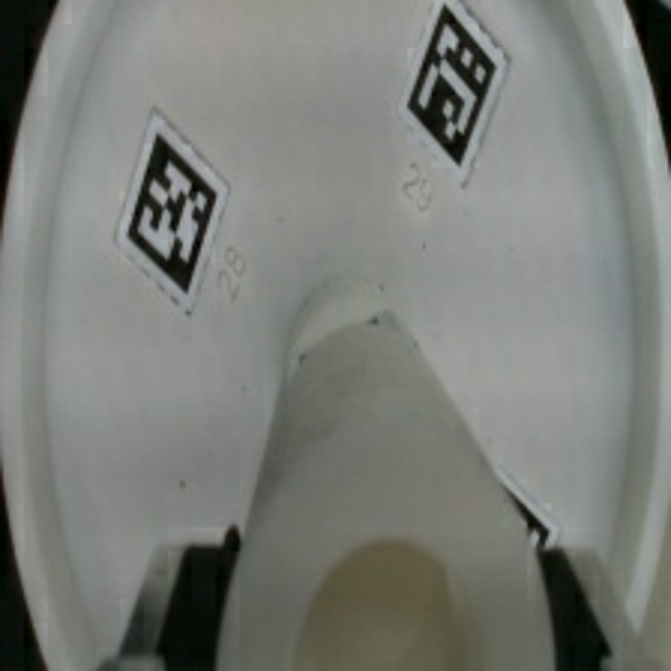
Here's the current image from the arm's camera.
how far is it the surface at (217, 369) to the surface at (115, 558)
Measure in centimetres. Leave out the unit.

4.8

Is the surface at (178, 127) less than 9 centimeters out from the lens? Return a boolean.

False

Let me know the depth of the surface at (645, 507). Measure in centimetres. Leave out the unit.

15.5

